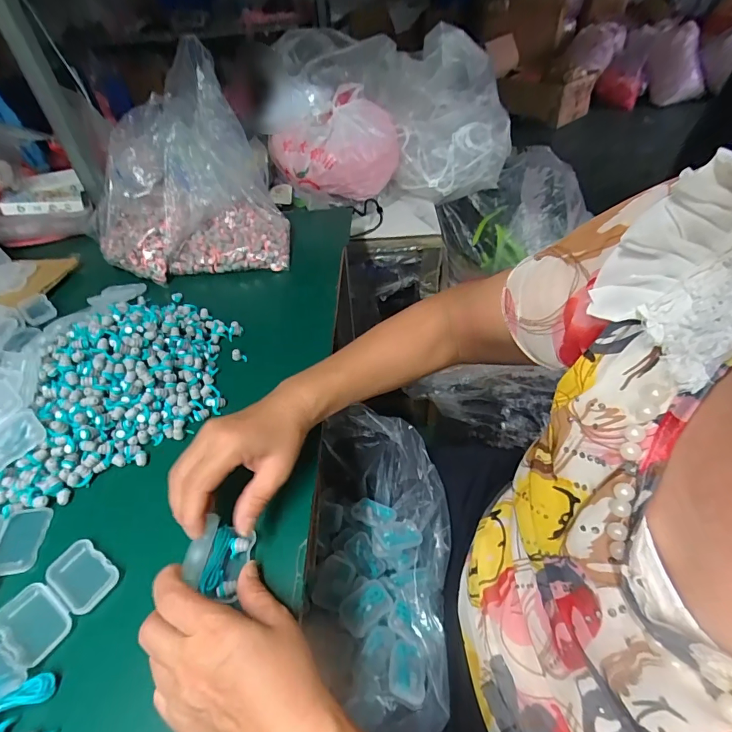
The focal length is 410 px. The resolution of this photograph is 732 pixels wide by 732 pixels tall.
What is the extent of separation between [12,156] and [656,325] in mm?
1031

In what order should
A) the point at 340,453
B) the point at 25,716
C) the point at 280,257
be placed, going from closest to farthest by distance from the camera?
1. the point at 25,716
2. the point at 340,453
3. the point at 280,257

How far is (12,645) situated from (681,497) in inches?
16.93

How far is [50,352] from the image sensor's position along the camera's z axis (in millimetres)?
427

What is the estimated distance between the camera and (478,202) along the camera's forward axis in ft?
2.81

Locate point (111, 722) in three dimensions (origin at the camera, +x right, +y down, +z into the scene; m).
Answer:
(-0.166, 0.232, 0.253)

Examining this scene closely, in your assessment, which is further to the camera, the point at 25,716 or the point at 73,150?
the point at 73,150

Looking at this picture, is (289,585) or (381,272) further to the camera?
(381,272)

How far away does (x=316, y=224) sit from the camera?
0.71 m

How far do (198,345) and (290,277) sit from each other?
197mm

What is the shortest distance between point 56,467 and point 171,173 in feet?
1.41

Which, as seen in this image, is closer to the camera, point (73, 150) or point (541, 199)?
point (73, 150)

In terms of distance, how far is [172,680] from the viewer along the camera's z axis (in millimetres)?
233

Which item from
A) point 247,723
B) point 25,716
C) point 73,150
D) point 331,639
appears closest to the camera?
point 247,723

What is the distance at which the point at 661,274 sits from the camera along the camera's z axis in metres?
0.22

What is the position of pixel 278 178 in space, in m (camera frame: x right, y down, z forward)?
(-0.184, -0.392, 0.850)

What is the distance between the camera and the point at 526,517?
1.003ft

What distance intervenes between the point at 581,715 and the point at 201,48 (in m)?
0.80

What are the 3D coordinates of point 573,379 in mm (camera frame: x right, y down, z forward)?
(137, 9, 275)

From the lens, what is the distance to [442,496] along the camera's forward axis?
1.597 feet

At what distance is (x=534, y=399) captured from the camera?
879 millimetres

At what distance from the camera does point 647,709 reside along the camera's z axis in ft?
0.61

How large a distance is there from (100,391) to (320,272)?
353mm
